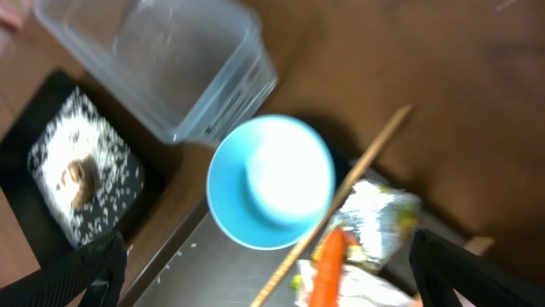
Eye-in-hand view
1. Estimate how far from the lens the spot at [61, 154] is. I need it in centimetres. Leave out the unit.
42.0
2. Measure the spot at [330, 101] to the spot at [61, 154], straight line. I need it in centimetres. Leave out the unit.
40.8
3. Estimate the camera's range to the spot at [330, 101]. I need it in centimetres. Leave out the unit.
29.8
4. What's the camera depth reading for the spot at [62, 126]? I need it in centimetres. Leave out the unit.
43.3
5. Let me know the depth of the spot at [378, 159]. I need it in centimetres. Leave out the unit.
26.9
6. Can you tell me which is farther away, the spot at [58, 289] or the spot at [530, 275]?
spot at [530, 275]
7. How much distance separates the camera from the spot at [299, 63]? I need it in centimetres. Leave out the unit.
32.1
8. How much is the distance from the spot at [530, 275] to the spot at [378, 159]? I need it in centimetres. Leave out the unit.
14.3
